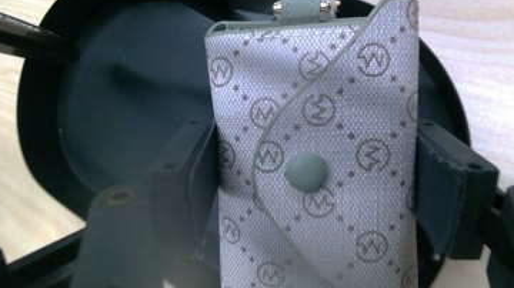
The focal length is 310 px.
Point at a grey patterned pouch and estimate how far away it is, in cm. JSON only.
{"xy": [314, 79], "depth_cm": 7.8}
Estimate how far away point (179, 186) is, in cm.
6.7
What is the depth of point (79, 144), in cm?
23.9
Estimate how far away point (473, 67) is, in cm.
13.4
